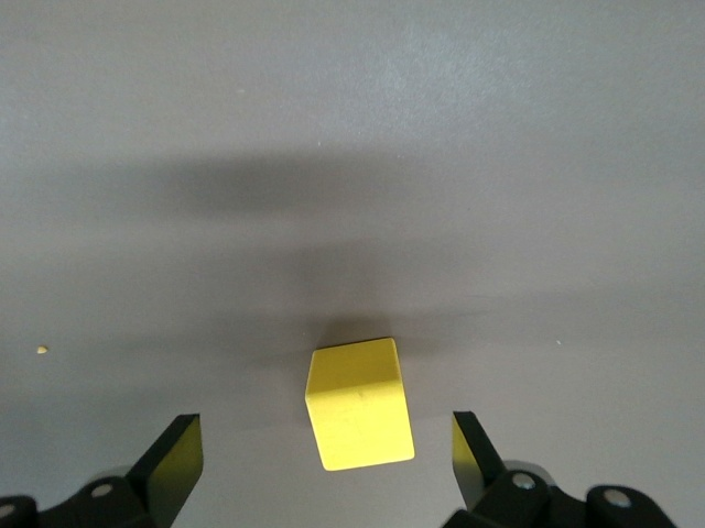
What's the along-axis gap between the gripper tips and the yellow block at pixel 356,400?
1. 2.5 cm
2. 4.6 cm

2

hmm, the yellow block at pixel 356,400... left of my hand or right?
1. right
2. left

1

